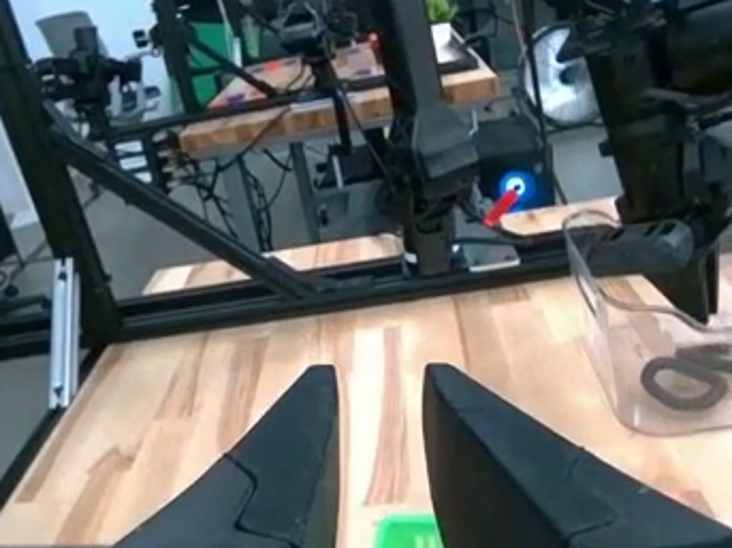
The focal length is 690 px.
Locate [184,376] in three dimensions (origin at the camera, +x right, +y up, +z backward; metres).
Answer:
(-0.175, -0.099, -0.661)

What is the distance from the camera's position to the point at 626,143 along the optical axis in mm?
449

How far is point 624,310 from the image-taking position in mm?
440

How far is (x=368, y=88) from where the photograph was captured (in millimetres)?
1633

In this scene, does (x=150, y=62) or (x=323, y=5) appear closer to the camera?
(x=323, y=5)

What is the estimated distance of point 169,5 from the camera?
7.308ft

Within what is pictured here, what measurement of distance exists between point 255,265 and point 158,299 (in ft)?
0.504

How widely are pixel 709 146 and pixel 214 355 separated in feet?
1.531

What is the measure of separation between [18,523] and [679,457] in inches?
18.54

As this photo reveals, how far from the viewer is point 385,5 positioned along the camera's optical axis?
60.8cm

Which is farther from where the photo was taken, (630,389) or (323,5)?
(323,5)

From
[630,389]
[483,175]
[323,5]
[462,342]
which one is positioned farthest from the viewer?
[483,175]

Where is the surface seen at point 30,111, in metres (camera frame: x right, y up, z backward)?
(-0.312, 0.151, -0.630)

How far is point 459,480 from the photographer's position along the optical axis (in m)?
0.089

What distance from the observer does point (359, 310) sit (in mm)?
719

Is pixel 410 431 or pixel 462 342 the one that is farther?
pixel 462 342

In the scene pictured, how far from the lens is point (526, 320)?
64.5 centimetres

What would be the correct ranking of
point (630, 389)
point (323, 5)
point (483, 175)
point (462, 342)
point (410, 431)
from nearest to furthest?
point (630, 389)
point (410, 431)
point (462, 342)
point (323, 5)
point (483, 175)

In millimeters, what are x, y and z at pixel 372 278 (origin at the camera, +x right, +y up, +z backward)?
(6, -4, -741)

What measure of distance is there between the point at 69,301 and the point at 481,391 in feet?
2.208

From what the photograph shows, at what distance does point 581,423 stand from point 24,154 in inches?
21.48

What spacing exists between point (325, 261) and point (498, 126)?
6.068ft

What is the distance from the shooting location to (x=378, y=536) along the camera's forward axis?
0.367 metres
